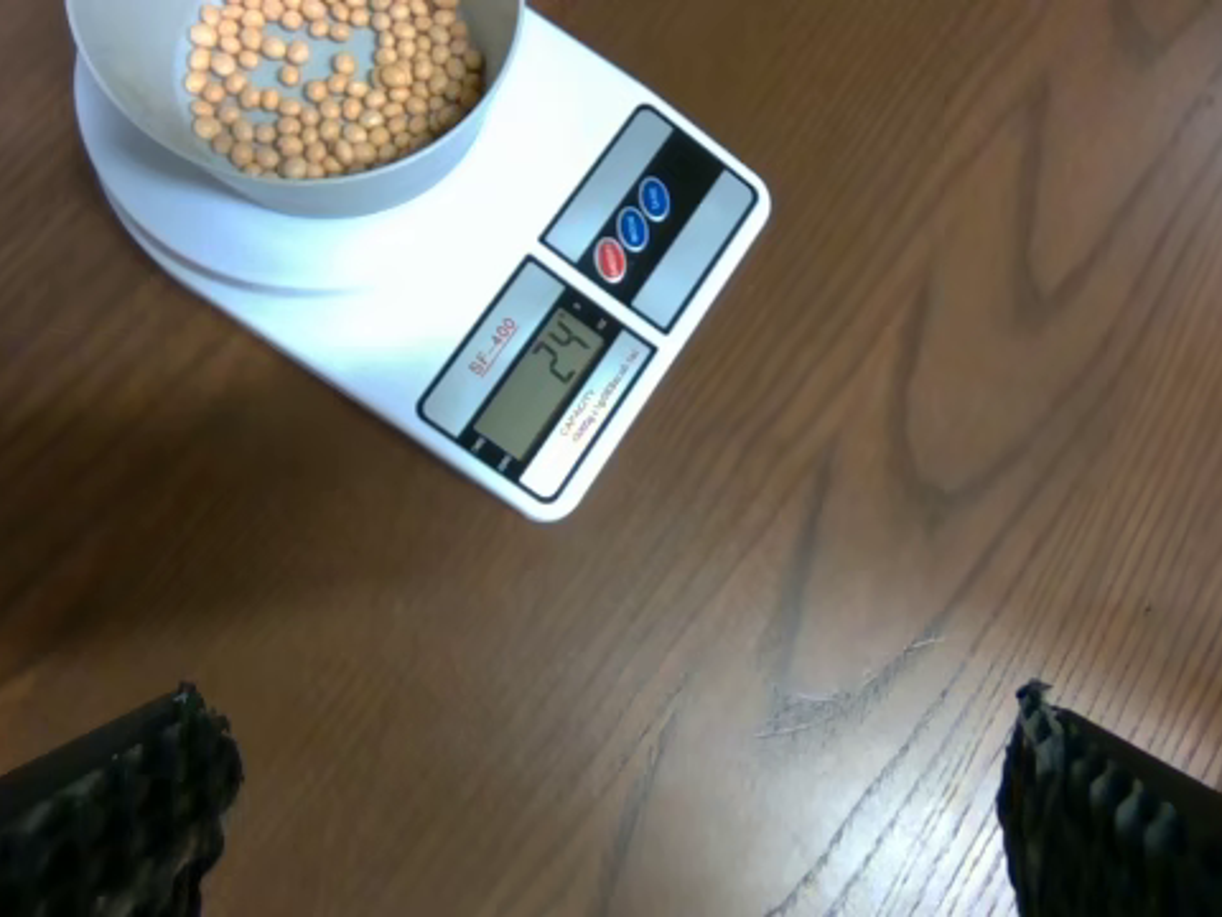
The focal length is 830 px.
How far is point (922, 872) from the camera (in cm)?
28.7
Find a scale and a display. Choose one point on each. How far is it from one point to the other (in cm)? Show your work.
Scale: at (492, 306), depth ≈ 27.8 cm
Display: at (525, 403), depth ≈ 27.7 cm
Difference across the image ≈ 3.4 cm
Depth difference = 27.8 - 27.7 = 0.1 cm
Total distance = √(difference across the image² + depth difference²) = √(3.4² + 0.1²) = 3.4 cm
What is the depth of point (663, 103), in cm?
30.1
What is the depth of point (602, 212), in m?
0.291
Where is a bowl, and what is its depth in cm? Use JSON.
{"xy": [141, 87], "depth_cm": 22.9}
